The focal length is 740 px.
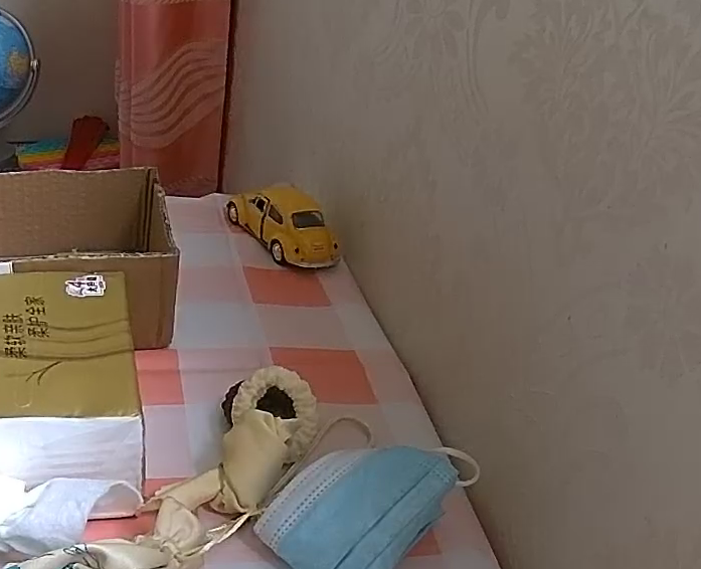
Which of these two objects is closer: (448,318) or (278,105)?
(448,318)

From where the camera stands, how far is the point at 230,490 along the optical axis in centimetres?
32.0

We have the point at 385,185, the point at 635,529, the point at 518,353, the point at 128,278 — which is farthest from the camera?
the point at 385,185

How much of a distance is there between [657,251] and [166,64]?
0.835m

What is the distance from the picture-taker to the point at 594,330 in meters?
0.305

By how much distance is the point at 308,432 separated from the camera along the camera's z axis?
36.3 cm

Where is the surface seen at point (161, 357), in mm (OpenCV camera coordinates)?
(-110, 42, 430)

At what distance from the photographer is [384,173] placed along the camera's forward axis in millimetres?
525

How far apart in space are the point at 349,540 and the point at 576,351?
126 millimetres

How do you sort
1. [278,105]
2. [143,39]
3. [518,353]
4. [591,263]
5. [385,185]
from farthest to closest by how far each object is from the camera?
[143,39] → [278,105] → [385,185] → [518,353] → [591,263]

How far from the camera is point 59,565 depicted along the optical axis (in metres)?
0.226

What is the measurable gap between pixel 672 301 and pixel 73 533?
237 millimetres

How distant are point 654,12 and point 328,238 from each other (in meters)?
0.347

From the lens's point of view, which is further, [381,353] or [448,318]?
[381,353]

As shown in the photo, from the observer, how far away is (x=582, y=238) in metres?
0.315

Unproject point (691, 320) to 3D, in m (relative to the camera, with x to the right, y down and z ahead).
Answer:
(0.123, 0.006, 0.251)

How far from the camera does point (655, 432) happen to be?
263mm

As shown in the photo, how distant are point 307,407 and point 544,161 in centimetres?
16.6

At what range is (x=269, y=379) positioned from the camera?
366mm

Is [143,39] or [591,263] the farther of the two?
[143,39]

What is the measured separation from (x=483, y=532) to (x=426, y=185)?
0.690 ft

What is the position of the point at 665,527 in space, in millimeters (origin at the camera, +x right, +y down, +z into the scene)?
(120, 80, 251)

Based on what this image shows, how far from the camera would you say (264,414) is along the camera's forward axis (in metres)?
0.340
